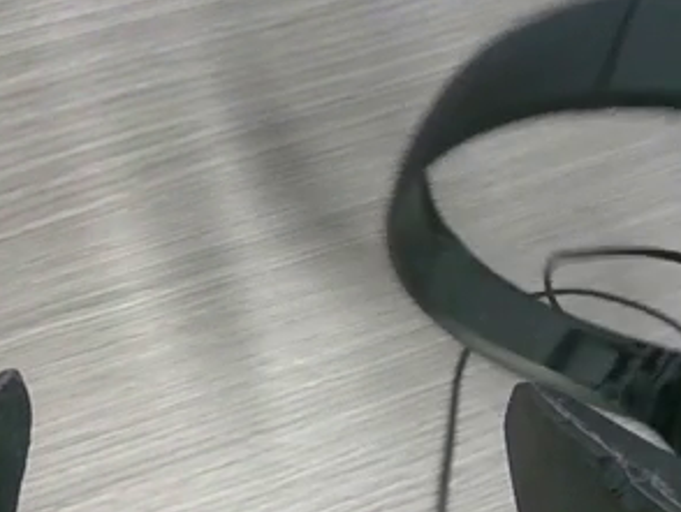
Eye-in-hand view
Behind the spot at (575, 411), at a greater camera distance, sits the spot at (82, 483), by seven inches.
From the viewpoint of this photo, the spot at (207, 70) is thirteen inches away.
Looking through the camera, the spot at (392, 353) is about fourteen inches away.
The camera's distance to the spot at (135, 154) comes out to thirteen inches.
